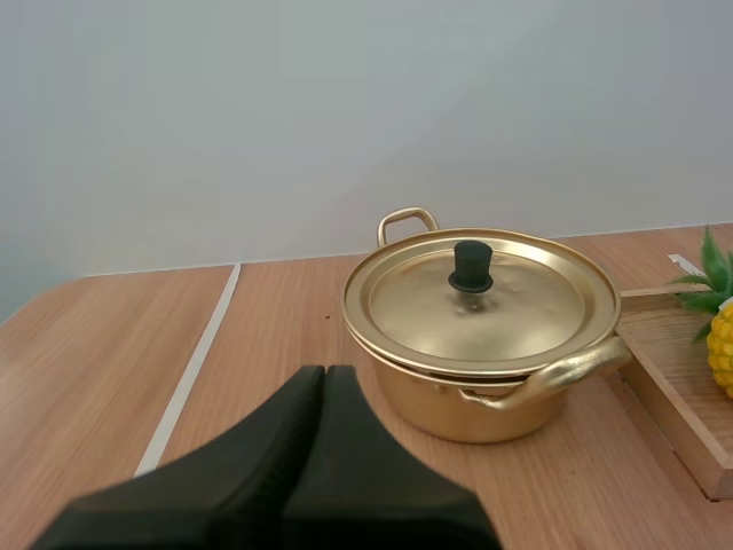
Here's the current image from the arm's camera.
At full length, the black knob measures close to 1.2 in.
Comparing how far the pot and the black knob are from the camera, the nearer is the pot.
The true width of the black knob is 0.8 in.
